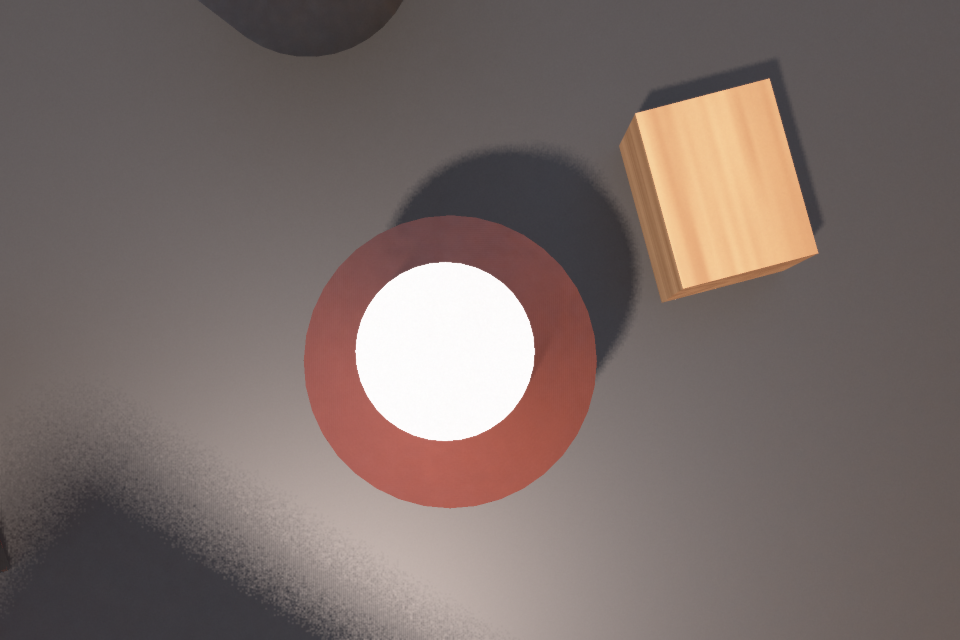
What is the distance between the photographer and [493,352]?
0.829ft

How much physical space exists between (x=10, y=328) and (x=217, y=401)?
0.185ft

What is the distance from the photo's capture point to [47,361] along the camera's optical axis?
38.6 centimetres

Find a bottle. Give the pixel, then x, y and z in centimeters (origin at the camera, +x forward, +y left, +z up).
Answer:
[450, 361], at (25.3, 0.5, -0.7)

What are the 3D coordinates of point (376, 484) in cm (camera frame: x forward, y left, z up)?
(29.1, 2.0, -3.2)

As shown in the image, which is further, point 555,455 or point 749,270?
point 749,270

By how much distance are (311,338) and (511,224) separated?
0.109 meters

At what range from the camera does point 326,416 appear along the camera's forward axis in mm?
288

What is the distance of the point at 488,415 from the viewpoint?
0.252 meters

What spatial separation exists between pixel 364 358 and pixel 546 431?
0.151 ft

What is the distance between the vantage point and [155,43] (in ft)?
1.285

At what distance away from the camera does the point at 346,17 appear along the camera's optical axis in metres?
0.347

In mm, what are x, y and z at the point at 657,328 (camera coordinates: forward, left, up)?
(387, -46, -2)

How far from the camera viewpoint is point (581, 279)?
1.271 feet

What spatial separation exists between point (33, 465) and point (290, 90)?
0.116 metres

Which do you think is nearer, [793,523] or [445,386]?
[445,386]

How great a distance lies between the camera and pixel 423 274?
0.254m

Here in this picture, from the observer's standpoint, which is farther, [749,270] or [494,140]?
[494,140]
